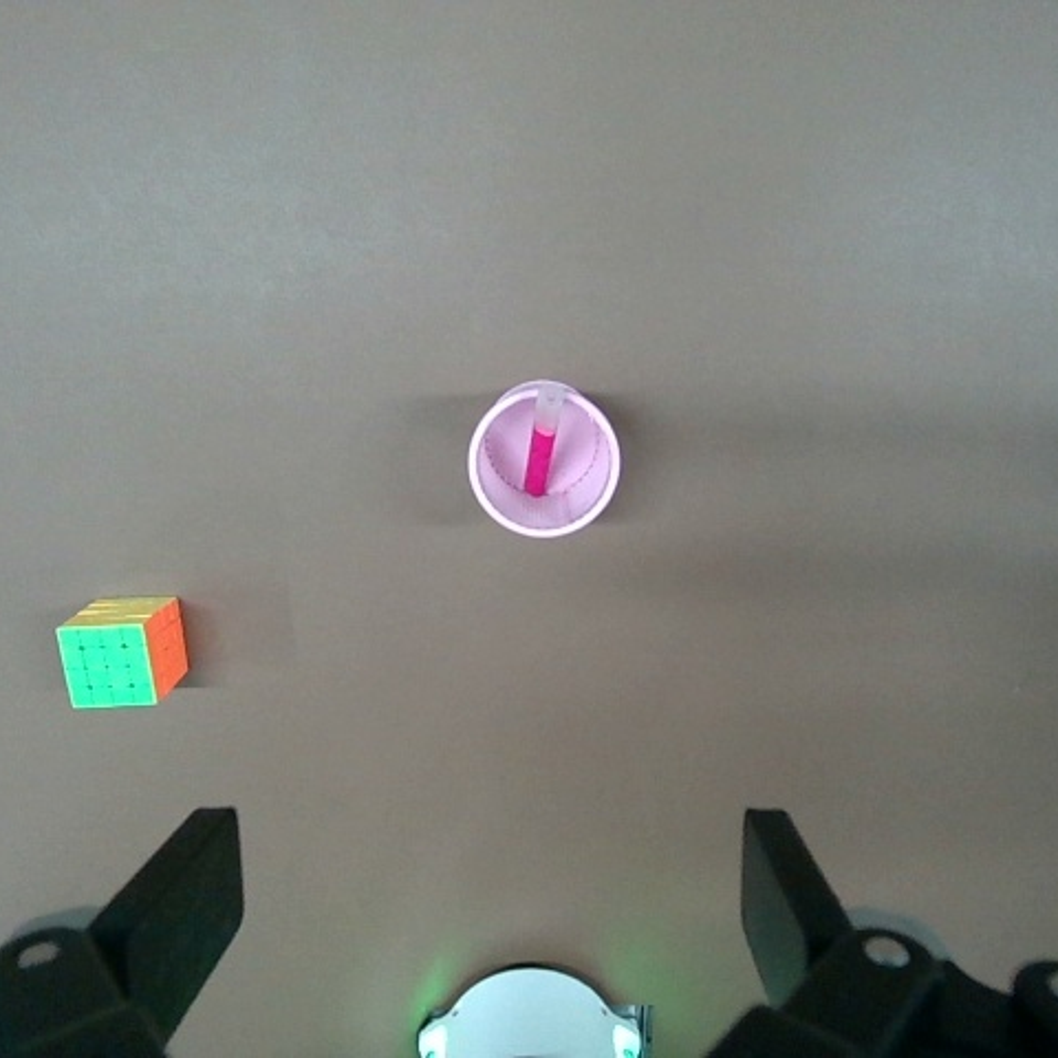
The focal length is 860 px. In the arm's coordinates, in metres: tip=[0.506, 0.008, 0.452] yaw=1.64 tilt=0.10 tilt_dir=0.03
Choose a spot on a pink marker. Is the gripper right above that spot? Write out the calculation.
Pink marker: at (552, 395)
Spot straight below the gripper: (532, 523)
Offset right in the picture ~ 0.014 m
Offset up in the picture ~ 0.079 m
Picture right, in the arm's axes = (cos(yaw), sin(yaw)) = (cos(1.64), sin(1.64)) = (-0.069, 0.998)
Picture up, in the arm's axes = (-sin(yaw), cos(yaw)) = (-0.998, -0.069)
Move = offset right * picture right + offset up * picture up = 0.014 * (-0.069, 0.998) + 0.079 * (-0.998, -0.069) = (-0.080, 0.009) m
Goal = tip + move = (0.506, 0.008) + (-0.080, 0.009) = (0.426, 0.017) m
Length of the move = sqrt((-0.080)**2 + 0.009**2) = 0.081 m
Lined up (within 0.02 m)? 0.081 >= 0.02, so no
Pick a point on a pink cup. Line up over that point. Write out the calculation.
Pink cup: at (576, 497)
Spot straight below the gripper: (532, 523)
Offset right in the picture ~ 0.029 m
Offset up in the picture ~ 0.010 m
Picture right, in the arm's axes = (cos(yaw), sin(yaw)) = (cos(1.64), sin(1.64)) = (-0.069, 0.998)
Picture up, in the arm's axes = (-sin(yaw), cos(yaw)) = (-0.998, -0.069)
Move = offset right * picture right + offset up * picture up = 0.029 * (-0.069, 0.998) + 0.010 * (-0.998, -0.069) = (-0.012, 0.028) m
Goal = tip + move = (0.506, 0.008) + (-0.012, 0.028) = (0.494, 0.036) m
Length of the move = sqrt((-0.012)**2 + 0.028**2) = 0.030 m
Lined up before moving (within 0.02 m)? 0.030 >= 0.02, so no
